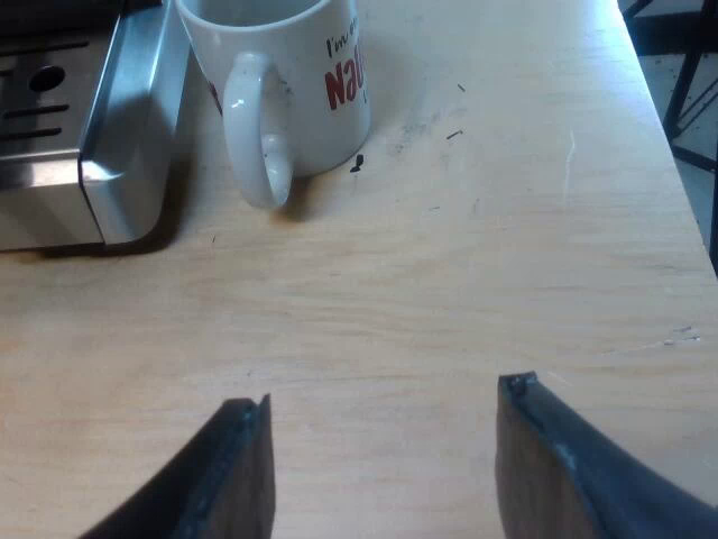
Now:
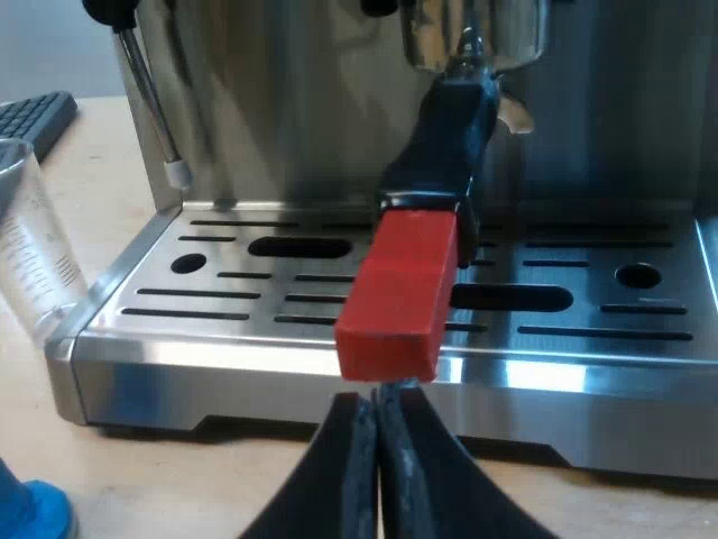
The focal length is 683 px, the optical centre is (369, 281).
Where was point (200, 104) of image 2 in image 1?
out of view
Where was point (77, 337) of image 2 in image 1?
out of view
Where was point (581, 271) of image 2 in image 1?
[2, 80]
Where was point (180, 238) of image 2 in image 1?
out of view
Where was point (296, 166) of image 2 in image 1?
out of view
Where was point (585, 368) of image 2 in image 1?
out of view
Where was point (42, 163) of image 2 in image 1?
out of view
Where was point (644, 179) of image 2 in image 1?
out of view
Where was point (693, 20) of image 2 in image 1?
out of view
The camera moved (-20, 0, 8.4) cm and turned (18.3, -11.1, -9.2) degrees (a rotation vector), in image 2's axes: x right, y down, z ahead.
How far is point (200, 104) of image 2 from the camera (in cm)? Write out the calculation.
Same point in image 1: out of view, so can't triangulate
Estimated depth ≈ 37.5 cm
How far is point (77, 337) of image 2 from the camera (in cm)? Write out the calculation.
Same point in image 1: out of view, so can't triangulate
Estimated depth ≈ 32.5 cm
